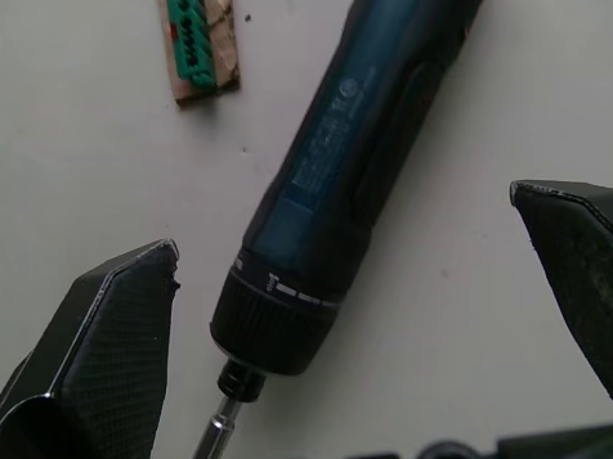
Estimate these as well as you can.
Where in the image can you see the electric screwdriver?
(x=362, y=139)
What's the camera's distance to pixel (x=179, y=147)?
18.4 centimeters.
